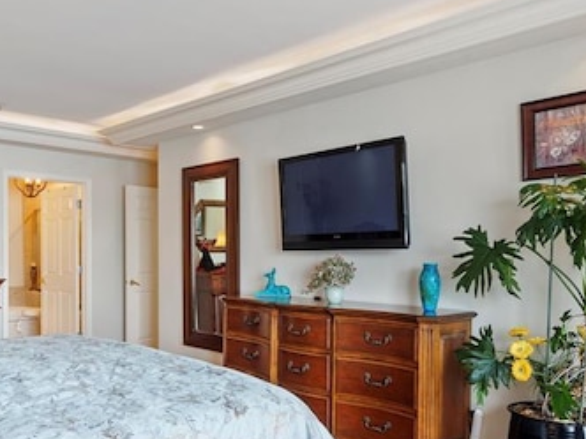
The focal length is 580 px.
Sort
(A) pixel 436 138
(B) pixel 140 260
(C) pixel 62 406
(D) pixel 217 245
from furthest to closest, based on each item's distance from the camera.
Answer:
(B) pixel 140 260, (D) pixel 217 245, (A) pixel 436 138, (C) pixel 62 406

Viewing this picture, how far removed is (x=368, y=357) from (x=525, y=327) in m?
0.86

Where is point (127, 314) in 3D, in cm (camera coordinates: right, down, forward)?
(-183, 106, 622)

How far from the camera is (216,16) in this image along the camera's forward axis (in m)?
3.31

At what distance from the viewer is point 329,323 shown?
3573 mm

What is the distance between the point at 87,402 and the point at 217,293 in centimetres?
338

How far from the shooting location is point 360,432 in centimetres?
341

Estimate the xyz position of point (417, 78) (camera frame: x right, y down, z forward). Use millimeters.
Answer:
(769, -879, 3885)

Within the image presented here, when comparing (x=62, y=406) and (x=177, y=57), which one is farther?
(x=177, y=57)

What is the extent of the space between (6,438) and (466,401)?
106 inches

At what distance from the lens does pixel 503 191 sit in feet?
11.4

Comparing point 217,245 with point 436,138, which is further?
point 217,245

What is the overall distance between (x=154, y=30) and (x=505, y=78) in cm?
204

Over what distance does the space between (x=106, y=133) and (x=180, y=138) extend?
763 mm

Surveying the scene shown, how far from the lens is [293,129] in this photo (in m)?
4.56

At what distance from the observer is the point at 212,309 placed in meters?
5.17

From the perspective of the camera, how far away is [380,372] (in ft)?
11.0

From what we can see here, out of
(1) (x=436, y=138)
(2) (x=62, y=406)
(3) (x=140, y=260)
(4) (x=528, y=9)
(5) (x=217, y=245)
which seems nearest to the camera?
(2) (x=62, y=406)

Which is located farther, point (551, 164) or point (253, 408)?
point (551, 164)

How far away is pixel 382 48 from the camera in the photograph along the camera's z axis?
139 inches

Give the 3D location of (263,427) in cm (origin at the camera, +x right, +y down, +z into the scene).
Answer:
(-10, 68, 184)

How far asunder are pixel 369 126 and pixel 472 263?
1341 millimetres

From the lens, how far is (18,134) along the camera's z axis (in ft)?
17.2
